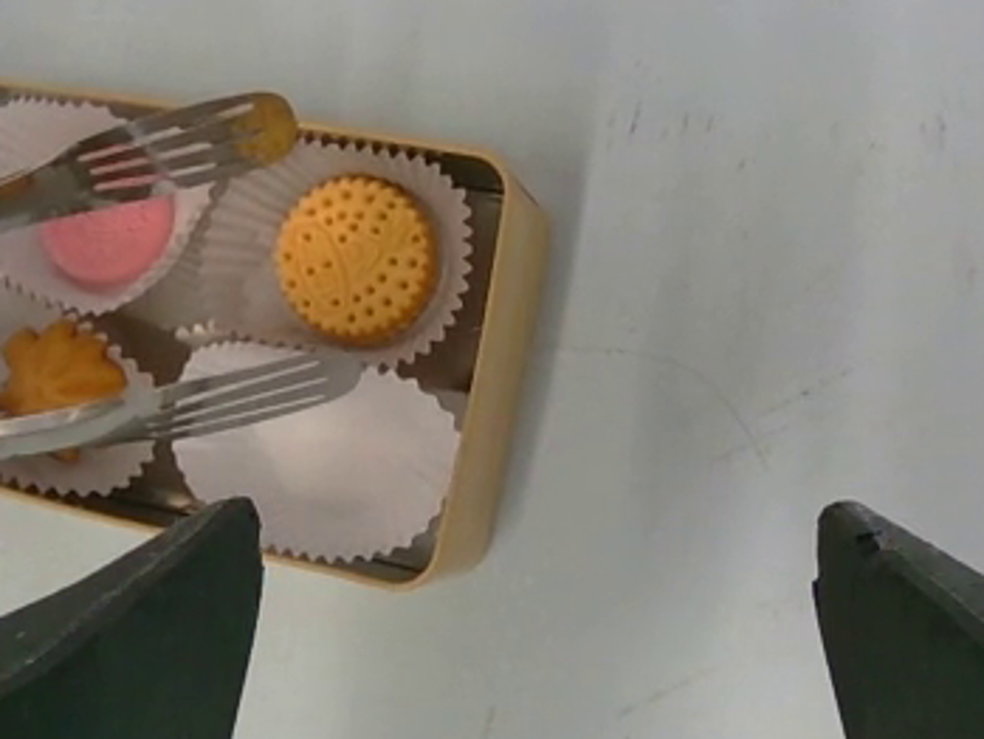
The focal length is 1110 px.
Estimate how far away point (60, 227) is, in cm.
34.2
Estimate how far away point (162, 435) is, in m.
0.326
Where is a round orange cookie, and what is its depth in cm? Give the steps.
Pixel: (356, 243)
Opposite edges: (300, 318), (416, 202)
Size in the image = sqrt((416 - 300)^2 + (318 - 202)^2) = 164 px
Actual size: about 4.8 cm
Distance from the camera = focal length * actual size / size in the image = 1110 * 4.8 / 164 = 32.5 cm
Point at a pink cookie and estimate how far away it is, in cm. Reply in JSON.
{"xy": [108, 249], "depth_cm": 33.9}
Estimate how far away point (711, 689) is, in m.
0.305
